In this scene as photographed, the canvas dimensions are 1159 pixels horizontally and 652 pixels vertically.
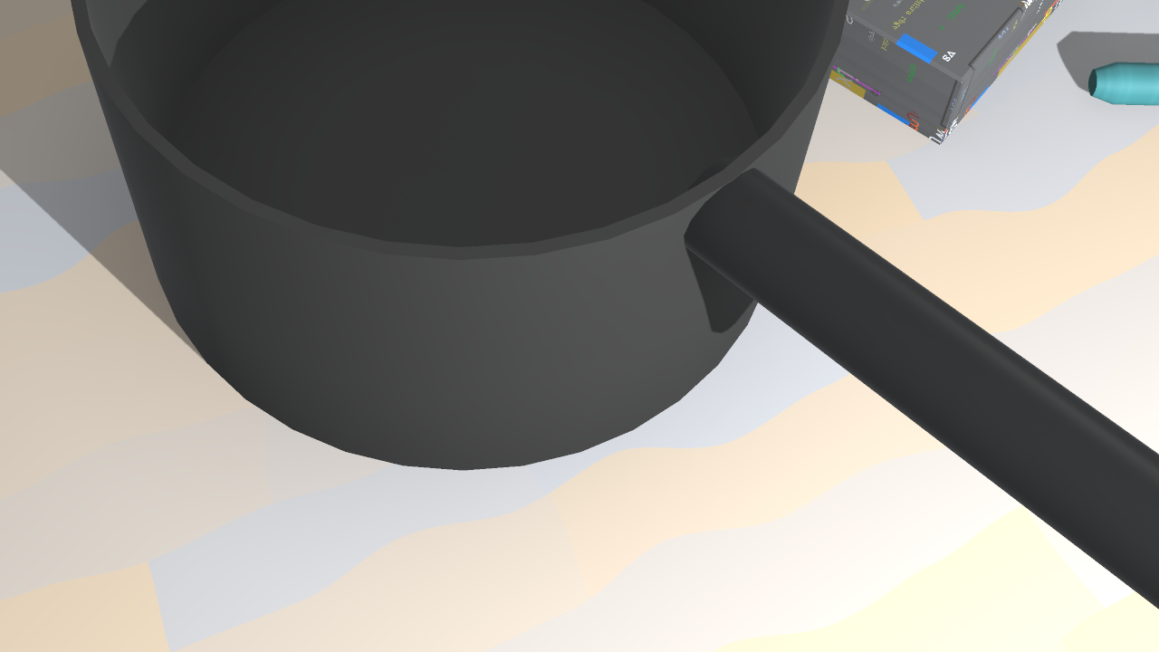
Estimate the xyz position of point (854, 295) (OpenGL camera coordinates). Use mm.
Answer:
(52, 6, -345)

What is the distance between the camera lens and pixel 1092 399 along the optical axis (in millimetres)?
453

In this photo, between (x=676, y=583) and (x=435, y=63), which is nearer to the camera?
(x=676, y=583)

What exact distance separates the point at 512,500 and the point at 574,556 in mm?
21

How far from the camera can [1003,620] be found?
420mm

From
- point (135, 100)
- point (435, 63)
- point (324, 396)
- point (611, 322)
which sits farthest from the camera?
point (435, 63)

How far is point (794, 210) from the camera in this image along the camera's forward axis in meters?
0.359

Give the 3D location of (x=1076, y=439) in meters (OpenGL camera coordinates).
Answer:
(0.087, -0.020, -0.319)

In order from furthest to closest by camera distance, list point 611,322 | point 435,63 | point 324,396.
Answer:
point 435,63, point 324,396, point 611,322

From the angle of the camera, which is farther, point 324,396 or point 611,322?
point 324,396

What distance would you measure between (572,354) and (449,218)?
0.286 feet

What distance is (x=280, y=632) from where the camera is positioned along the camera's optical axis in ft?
1.346

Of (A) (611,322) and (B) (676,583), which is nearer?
(A) (611,322)

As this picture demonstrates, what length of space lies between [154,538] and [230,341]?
0.162ft

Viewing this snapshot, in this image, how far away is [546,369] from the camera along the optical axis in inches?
15.57

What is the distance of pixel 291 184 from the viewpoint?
470 millimetres

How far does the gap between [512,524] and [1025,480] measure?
0.467ft

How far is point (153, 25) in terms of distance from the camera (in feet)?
1.476

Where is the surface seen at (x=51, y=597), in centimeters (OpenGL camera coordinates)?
(-12.0, -6.2, -41.2)

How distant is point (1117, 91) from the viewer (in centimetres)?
49.5

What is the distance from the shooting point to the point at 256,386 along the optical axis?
429 millimetres

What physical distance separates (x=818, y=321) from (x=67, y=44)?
248mm

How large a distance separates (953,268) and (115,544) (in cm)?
22.1
